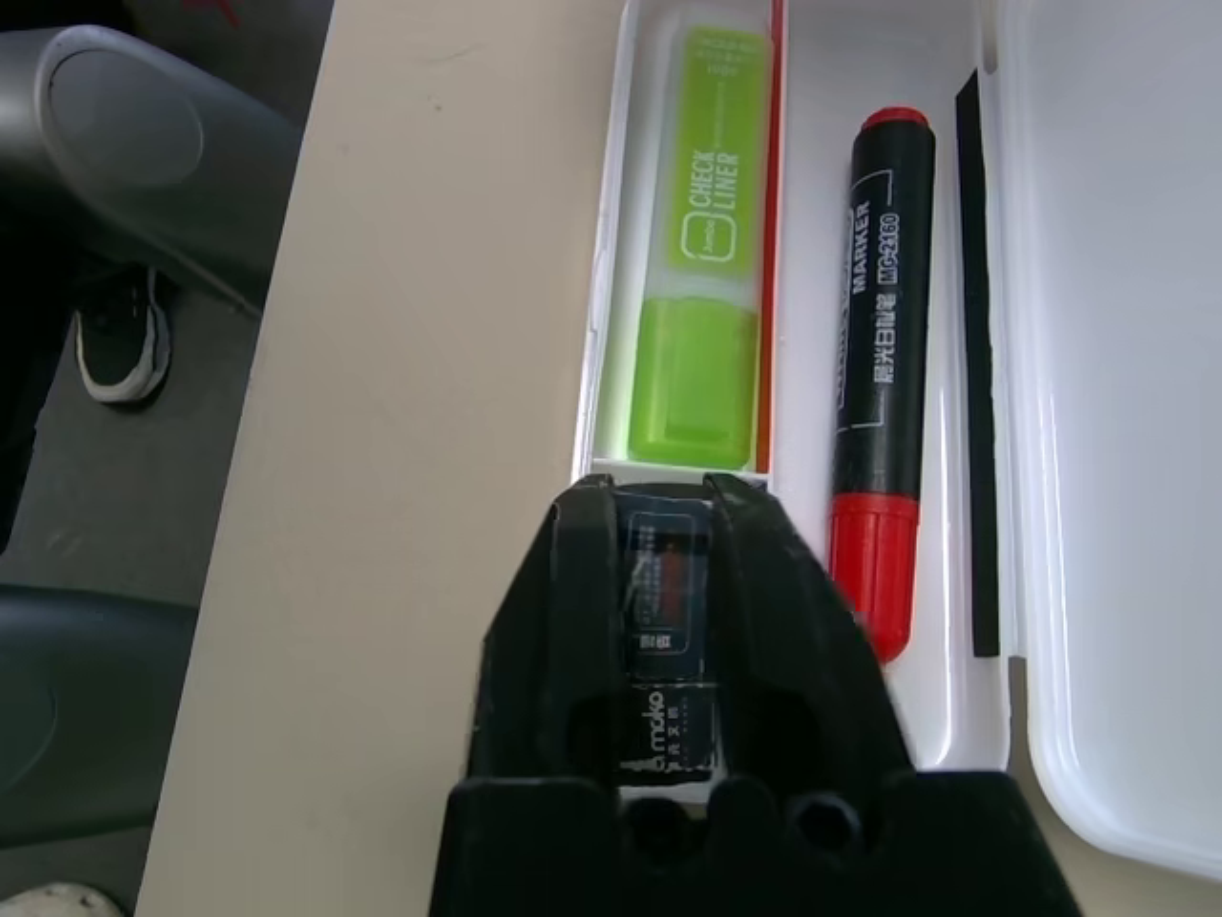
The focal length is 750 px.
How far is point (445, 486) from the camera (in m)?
0.160
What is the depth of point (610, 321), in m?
0.169
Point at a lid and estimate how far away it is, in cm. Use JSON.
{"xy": [1110, 316], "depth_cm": 14.9}
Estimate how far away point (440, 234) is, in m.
0.174
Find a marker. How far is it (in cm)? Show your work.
Pixel: (884, 300)
Endpoints: (836, 382), (922, 386)
Span in pixels = √((922 - 836)² + (386 - 382)²) = 86 px
Real span ≈ 1.8 cm
Depth = focal length × real span / span in pixels = 750 × 1.8 / 86 = 15.7 cm
